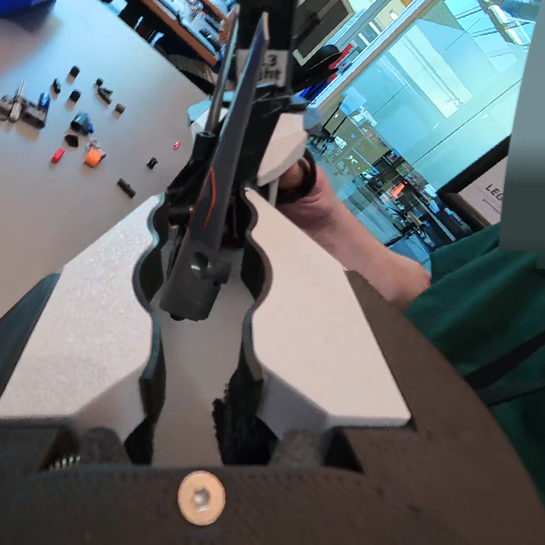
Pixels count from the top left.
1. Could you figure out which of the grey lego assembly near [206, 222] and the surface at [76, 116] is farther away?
The surface at [76, 116] lies farther out.
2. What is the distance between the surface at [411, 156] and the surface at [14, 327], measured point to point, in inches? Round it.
Estimated: 181 inches.
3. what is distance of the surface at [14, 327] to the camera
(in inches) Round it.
I'd estimate 3 inches.
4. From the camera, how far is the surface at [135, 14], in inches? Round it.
Looks like 53 inches.
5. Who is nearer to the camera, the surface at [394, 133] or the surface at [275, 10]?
It's the surface at [275, 10].
